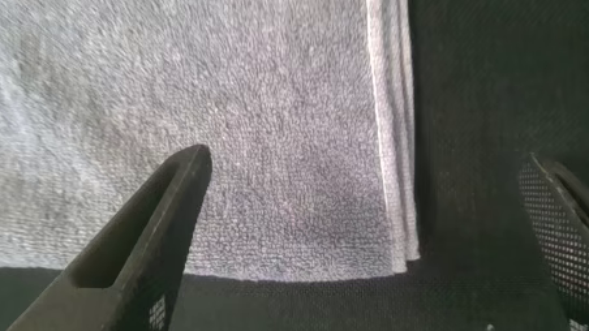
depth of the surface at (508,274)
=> 6.5 in or so.
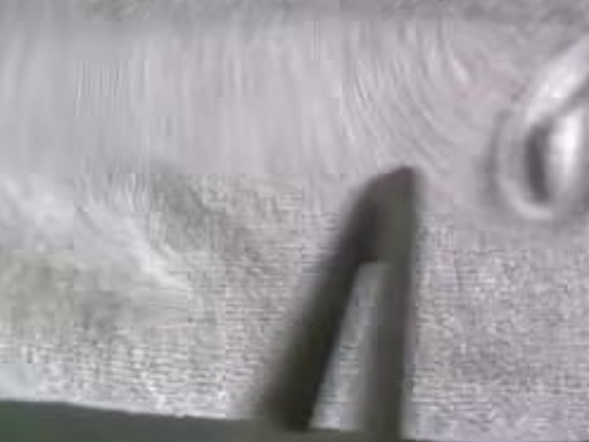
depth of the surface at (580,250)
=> 7.1 in or so.
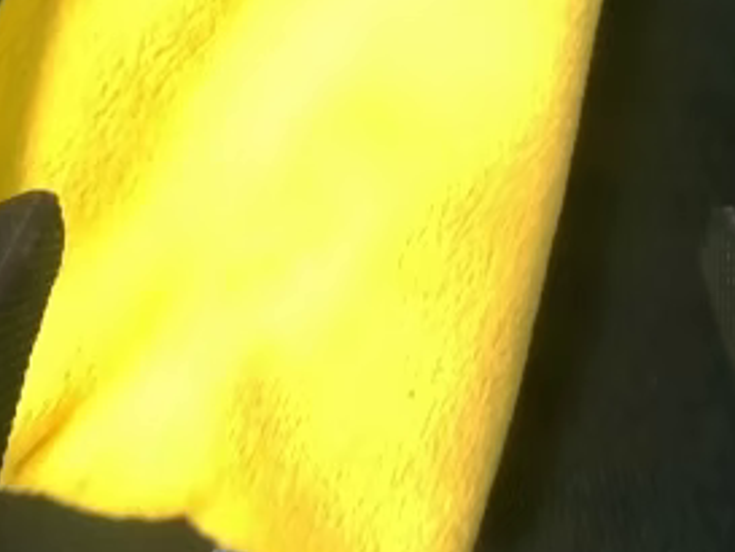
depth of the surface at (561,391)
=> 7.8 in or so.
